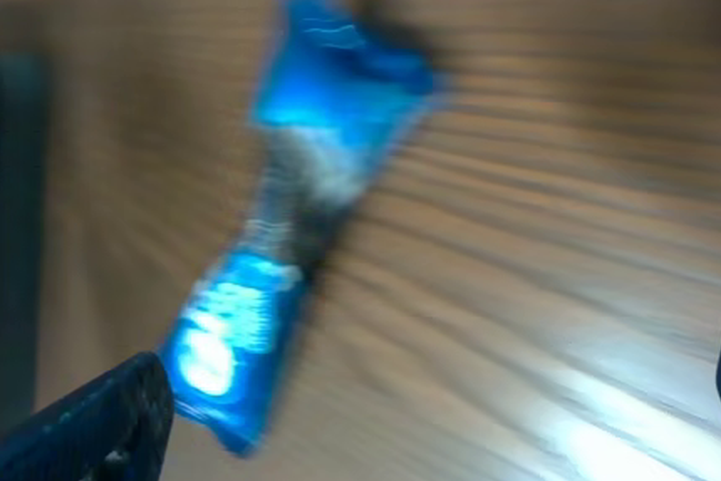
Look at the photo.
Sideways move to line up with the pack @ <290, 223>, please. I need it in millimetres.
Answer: left 47 millimetres
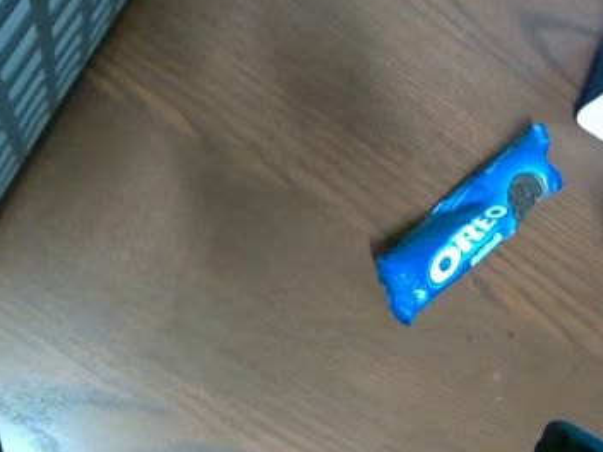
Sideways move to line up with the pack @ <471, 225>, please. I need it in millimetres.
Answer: right 153 millimetres
